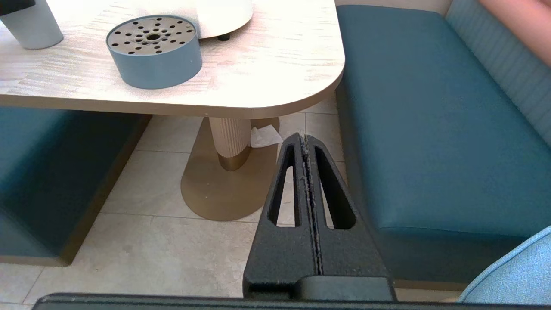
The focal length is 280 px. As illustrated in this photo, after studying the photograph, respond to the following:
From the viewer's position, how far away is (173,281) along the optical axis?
916 millimetres

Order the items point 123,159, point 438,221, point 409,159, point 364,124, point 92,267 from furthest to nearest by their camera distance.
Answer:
1. point 123,159
2. point 92,267
3. point 364,124
4. point 409,159
5. point 438,221

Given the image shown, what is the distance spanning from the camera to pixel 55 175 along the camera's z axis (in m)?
0.798

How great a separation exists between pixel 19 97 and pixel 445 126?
0.912 metres

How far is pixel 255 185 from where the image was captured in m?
1.166

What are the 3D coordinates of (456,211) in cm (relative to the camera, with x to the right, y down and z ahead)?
(39.2, 12.1, 59.6)

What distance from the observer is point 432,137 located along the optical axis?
0.736 meters

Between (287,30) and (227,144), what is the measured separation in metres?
0.659

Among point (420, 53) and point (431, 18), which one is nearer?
point (420, 53)

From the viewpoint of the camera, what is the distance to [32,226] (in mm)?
738

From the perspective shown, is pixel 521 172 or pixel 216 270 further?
pixel 216 270

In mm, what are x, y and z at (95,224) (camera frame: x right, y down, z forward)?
(-684, 259, 1025)

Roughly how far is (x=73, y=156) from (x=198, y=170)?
1.519 ft

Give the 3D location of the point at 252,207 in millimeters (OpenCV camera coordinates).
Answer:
(-99, 204, 1100)

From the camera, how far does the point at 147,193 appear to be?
43.98 inches

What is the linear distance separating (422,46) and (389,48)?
13.7 cm

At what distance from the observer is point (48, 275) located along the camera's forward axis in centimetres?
92.2

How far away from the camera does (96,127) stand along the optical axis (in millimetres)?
967

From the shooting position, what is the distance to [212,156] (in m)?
1.265

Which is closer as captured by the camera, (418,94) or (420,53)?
(418,94)

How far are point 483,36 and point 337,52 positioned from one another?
948 millimetres

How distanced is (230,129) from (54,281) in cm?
78.2

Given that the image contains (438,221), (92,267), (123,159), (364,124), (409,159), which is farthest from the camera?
(123,159)
